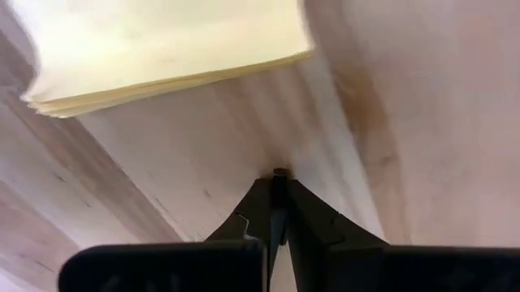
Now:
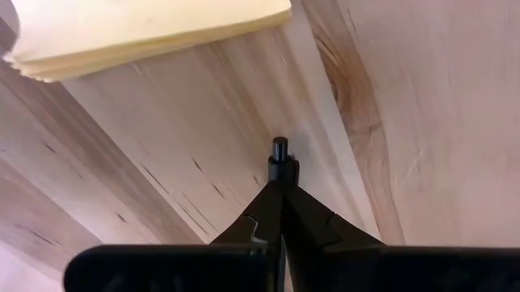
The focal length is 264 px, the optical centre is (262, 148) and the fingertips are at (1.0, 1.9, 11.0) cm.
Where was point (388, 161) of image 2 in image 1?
[403, 190]
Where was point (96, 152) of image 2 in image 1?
[105, 182]
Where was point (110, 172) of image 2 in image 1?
[118, 201]
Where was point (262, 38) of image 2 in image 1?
[278, 74]
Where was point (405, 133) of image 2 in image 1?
[421, 163]
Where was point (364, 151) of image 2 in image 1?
[378, 181]
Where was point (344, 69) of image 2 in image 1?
[359, 102]
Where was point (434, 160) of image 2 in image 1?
[450, 187]
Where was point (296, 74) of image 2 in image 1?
[311, 107]
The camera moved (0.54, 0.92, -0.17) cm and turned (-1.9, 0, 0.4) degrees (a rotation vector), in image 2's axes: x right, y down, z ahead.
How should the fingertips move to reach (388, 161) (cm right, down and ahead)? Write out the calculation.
Same point in image 1: (403, 190)
Lens distortion: small
With the camera's turn undone = (403, 190) rotated by (1.9, 0, -0.4) degrees = (403, 180)
Parallax in y = 180 - 161 = 19 px
Pixels from centre = 180 - 148 = 32 px
Depth = (focal length × move down - pixels from centre × move ahead) / parallax = (264 × 0.92 - 32 × (-0.17)) / 19 = (242.88 - (-5.44)) / 19 = 248.32 / 19 = 13.1 cm
Right of the camera = (x - centre x) × depth / focal length = (388 - 262) × 13.1 / 264 = 6.3 cm
Down from the camera = (y - centre y) × depth / focal length = (161 - 148) × 13.1 / 264 = 0.6 cm
Offset = (right, down, depth) - fingertips = (6.3, 0.6, 13.1) - (1.0, 1.9, 11.0) = (5.3, -1.3, 2.1) cm
Would the fingertips close on that exact spot? no
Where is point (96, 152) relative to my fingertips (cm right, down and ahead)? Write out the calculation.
Same point in image 1: (105, 182)
Lens distortion: small
With the camera's turn undone = (105, 182) rotated by (1.9, 0, -0.4) degrees = (106, 174)
Parallax in y = 174 - 152 = 22 px
Pixels from centre = 174 - 148 = 26 px
Depth = (focal length × move down - pixels from centre × move ahead) / parallax = (264 × 0.92 - 26 × (-0.17)) / 22 = (242.88 - (-4.42)) / 22 = 247.3 / 22 = 11.2 cm
Right of the camera = (x - centre x) × depth / focal length = (96 - 262) × 11.2 / 264 = -7.0 cm
Down from the camera = (y - centre y) × depth / focal length = (152 - 148) × 11.2 / 264 = 0.2 cm
Offset = (right, down, depth) - fingertips = (-7.0, 0.2, 11.2) - (1.0, 1.9, 11.0) = (-8.0, -1.7, 0.2) cm
Would the fingertips close on that exact spot? no
